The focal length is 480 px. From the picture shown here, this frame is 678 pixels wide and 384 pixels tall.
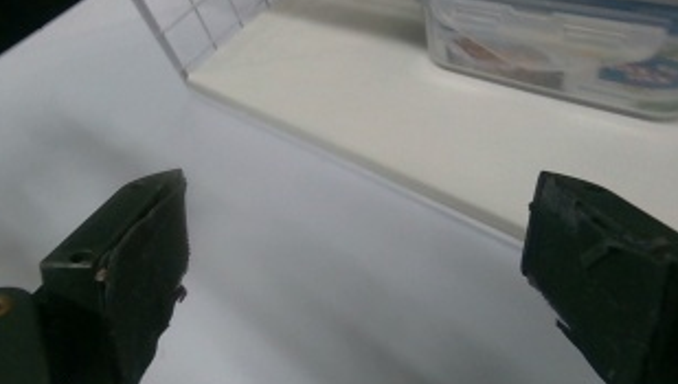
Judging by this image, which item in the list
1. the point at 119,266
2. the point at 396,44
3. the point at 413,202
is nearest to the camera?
the point at 119,266

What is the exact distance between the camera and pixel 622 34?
0.163 m

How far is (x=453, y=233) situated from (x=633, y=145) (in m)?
0.074

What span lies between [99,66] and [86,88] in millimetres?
26

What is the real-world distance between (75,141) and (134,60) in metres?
0.084

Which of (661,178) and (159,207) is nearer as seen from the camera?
(159,207)

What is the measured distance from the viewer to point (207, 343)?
7.50 inches

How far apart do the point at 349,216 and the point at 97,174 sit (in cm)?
16.0

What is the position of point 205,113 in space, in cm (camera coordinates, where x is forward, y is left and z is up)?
(28.5, 8.2, 4.8)

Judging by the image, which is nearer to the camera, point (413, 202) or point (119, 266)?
point (119, 266)

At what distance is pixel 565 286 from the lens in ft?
0.276

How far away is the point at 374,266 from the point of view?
195mm

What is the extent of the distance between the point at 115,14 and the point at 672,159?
419 mm

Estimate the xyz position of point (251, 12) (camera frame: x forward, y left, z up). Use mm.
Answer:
(349, 66, 135)

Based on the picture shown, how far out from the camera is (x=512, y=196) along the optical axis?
18.5 centimetres

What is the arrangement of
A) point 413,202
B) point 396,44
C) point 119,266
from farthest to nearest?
point 396,44 → point 413,202 → point 119,266

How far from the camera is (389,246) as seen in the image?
7.86 inches

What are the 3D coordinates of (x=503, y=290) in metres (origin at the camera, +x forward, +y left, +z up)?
(0.178, -0.059, -0.036)

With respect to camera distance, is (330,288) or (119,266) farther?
(330,288)

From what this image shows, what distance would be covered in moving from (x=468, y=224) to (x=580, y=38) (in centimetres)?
8.0

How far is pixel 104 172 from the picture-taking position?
0.897 ft

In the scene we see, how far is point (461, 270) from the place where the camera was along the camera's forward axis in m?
0.186

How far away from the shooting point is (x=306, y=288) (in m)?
0.196
